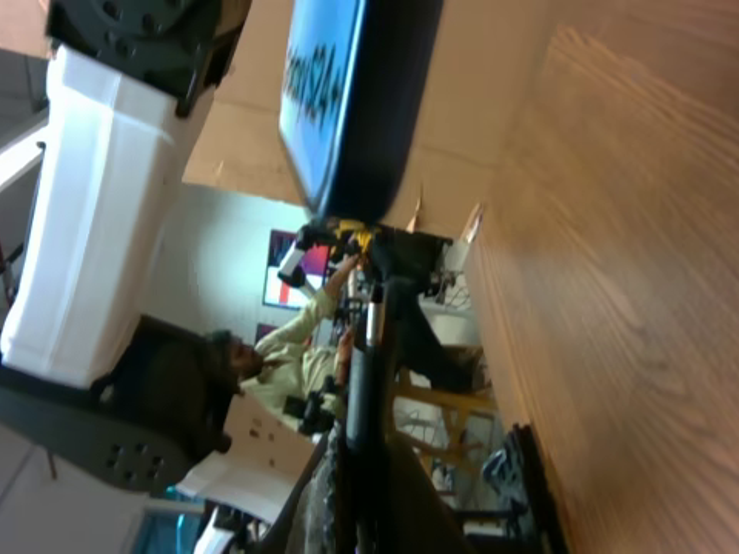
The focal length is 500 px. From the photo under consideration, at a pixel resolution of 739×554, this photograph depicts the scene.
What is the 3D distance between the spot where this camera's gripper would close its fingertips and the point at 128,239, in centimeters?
19.2

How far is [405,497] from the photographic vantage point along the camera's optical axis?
0.222ft

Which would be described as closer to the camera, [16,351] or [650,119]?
[16,351]

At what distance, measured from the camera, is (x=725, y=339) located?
319 millimetres

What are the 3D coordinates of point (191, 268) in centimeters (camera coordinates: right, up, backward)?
(-134.1, 6.4, -380.5)

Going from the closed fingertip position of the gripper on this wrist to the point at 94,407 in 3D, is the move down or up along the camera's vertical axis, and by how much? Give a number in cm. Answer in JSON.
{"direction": "down", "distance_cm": 3.8}

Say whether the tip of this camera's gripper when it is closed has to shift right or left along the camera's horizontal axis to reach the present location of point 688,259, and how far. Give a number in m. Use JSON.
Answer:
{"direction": "right", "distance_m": 0.235}

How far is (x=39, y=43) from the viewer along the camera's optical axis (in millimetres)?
708

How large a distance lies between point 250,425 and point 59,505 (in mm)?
4488

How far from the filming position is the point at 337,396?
1974 millimetres

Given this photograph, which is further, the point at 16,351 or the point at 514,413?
the point at 514,413

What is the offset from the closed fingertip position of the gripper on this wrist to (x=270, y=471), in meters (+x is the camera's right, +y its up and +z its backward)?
(-0.067, -0.094, -0.235)

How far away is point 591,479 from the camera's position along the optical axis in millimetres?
432

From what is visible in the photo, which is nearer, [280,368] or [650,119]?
[650,119]

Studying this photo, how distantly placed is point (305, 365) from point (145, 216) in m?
2.039

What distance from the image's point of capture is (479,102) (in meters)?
0.747

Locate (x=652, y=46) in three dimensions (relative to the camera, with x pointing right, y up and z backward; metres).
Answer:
(0.259, 0.211, -0.447)

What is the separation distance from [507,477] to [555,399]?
0.102 metres

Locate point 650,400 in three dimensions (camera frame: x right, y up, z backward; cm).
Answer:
(21.6, -9.5, -37.7)

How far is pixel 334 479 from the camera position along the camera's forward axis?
2.88 inches

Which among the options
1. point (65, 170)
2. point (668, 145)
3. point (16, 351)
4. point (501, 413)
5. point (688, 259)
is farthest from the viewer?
point (501, 413)

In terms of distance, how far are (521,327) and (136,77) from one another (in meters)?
0.527

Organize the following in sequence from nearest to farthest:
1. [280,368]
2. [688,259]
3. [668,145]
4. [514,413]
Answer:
[688,259] → [668,145] → [514,413] → [280,368]

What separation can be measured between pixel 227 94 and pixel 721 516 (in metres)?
0.782

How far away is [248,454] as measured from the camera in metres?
0.324

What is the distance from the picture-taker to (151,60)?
19.3 cm

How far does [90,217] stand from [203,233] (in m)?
3.727
